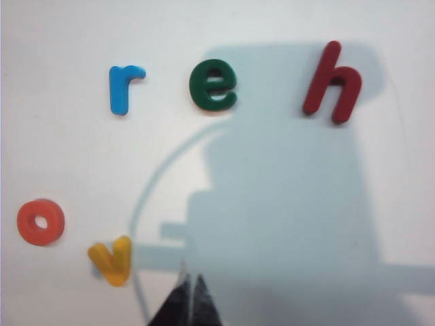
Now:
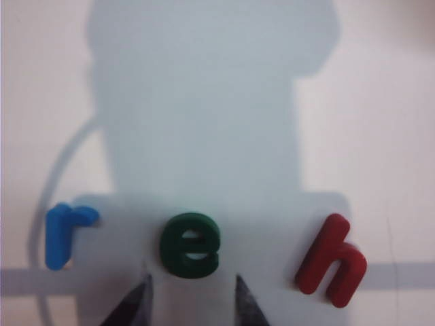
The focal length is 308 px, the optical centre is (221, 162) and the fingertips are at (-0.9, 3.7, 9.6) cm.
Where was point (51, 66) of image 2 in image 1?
out of view
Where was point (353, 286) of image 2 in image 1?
[352, 100]
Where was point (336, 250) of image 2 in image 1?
[331, 69]
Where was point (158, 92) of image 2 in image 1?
out of view
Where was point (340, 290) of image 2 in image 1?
[340, 106]
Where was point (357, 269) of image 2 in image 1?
[353, 83]
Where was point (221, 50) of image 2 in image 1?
out of view
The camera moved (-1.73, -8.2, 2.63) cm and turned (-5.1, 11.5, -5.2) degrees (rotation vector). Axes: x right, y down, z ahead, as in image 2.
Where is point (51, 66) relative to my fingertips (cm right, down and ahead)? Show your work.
Match in image 1: out of view, so can't triangulate
Depth by eye ≈ 10.6 cm
Right of the camera = (x - centre x) * depth / focal length = (51 - 221) * 10.6 / 308 = -5.9 cm
Down from the camera = (y - centre y) * depth / focal length = (66 - 162) * 10.6 / 308 = -3.3 cm
From the fingertips = (right, down, depth) - fingertips = (-5.9, -3.3, 10.6) - (-0.9, 3.7, 9.6) = (-5.0, -7.0, 1.0) cm
If I closed now, would that point be between the fingertips? no
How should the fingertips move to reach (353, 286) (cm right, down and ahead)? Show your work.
Match in image 1: (352, 100)
Lens distortion: small
With the camera's turn undone = (352, 100) rotated by (5.1, -11.5, 5.2) degrees = (292, 85)
Parallax in y = 85 - 286 = -201 px
Pixels from centre = 85 - 162 = -77 px
Depth = (focal length * move down - pixels from centre * move ahead) / parallax = (308 * (-8.2) - (-77) * 2.63) / (-201) = (-2525.6 - (-202.51)) / (-201) = -2323.09 / (-201) = 11.6 cm
Right of the camera = (x - centre x) * depth / focal length = (353 - 221) * 11.6 / 308 = 5.0 cm
Down from the camera = (y - centre y) * depth / focal length = (286 - 162) * 11.6 / 308 = 4.7 cm
From the fingertips = (right, down, depth) - fingertips = (5.0, 4.7, 11.6) - (-0.9, 3.7, 9.6) = (5.9, 1.0, 2.0) cm
If I closed now, would that point be between the fingertips? no
